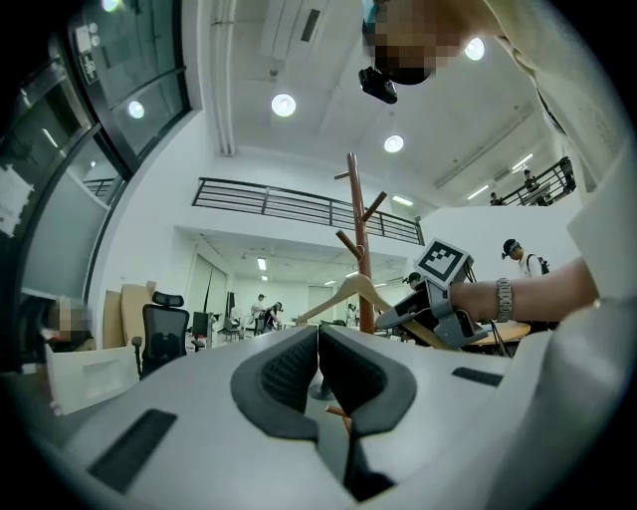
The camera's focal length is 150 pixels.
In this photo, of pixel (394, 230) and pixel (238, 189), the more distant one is pixel (394, 230).
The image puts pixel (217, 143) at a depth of 10.7 feet.
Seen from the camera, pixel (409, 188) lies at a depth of 16.8 feet.
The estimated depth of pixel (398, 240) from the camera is 13.5 feet.
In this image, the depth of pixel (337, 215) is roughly 12.9 feet.
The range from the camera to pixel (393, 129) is 11.1 feet.
